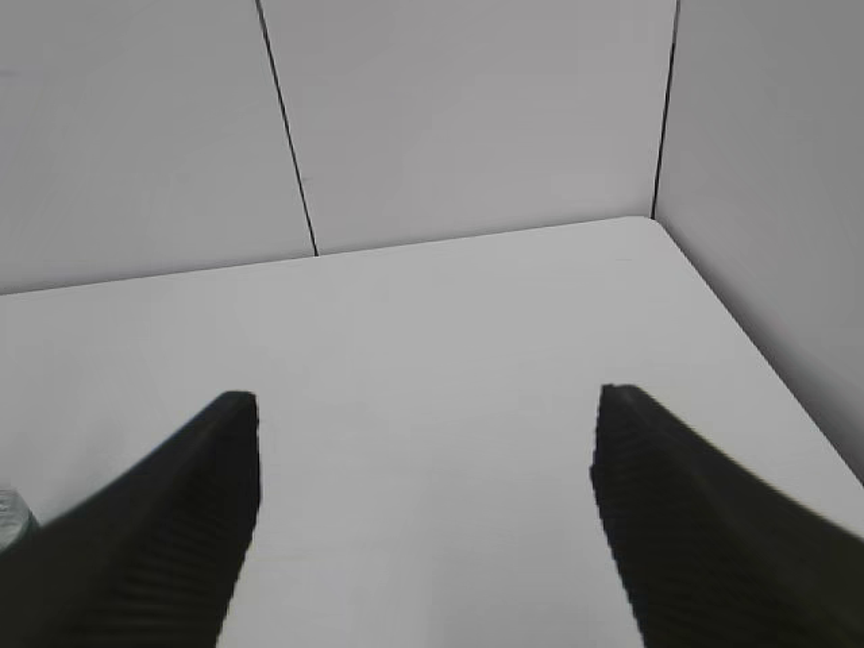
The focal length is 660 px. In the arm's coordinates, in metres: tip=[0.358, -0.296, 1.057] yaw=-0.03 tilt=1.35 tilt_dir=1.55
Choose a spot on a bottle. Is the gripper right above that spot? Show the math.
Bottle: at (11, 516)
Spot straight below the gripper: below the picture
Error right in the picture ≈ -0.235 m
Error up in the picture ≈ 0.151 m
Picture right, in the arm's axes = (cos(yaw), sin(yaw)) = (cos(-0.03), sin(-0.03)) = (1.000, -0.030)
Picture up, in the arm's axes = (-sin(yaw), cos(yaw)) = (0.030, 1.000)
Move = error right · picture right + error up · picture up = -0.235 · (1.000, -0.030) + 0.151 · (0.030, 1.000) = (-0.230, 0.158) m
Goal = tip + move = (0.358, -0.296) + (-0.230, 0.158) = (0.128, -0.138) m
Distance to move = √((-0.230)² + 0.158²) = 0.279 m
Lined up (within 0.02 m)? 0.279 ≥ 0.02, so no
